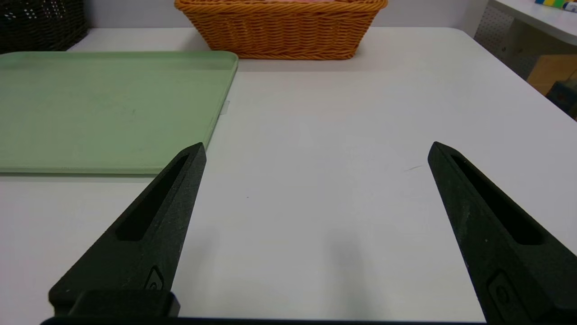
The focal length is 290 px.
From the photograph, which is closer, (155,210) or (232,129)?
(155,210)

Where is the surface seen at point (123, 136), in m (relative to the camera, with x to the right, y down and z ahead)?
(-0.174, -0.029, 0.301)

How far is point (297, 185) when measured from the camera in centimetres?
25.0

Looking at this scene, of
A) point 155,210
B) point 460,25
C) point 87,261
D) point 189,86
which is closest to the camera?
point 87,261

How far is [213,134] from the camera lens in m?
0.306

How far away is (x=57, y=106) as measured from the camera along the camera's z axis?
13.62 inches

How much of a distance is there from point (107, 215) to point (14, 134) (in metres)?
0.182

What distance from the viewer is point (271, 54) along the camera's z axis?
44.8 centimetres

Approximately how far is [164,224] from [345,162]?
209mm

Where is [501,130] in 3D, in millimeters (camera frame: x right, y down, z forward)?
(222, -36, 305)

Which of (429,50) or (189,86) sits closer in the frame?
(189,86)

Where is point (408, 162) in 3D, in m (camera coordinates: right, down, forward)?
(0.109, -0.002, 0.270)

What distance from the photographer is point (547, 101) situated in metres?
0.348

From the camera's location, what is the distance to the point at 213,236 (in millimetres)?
213

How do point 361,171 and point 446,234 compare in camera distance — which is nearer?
point 446,234

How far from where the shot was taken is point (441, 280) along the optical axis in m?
0.185

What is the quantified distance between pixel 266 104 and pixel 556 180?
289 millimetres

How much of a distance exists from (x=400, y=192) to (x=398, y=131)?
0.088m

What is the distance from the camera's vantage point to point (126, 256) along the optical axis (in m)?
0.068

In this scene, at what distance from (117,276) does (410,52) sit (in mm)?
506

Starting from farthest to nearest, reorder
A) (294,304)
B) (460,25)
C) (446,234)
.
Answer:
1. (460,25)
2. (446,234)
3. (294,304)

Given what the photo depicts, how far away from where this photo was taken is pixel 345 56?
44.5 cm

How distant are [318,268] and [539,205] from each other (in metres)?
0.186
